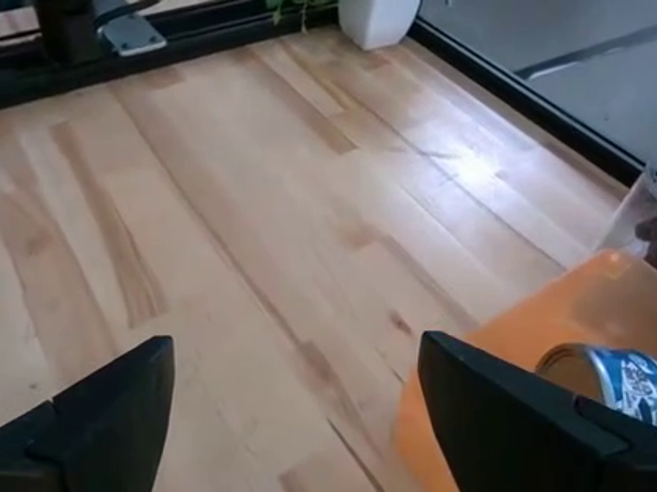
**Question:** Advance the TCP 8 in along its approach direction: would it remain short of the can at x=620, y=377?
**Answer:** No.

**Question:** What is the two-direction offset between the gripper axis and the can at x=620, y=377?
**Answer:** Right by 157 mm / down by 71 mm.

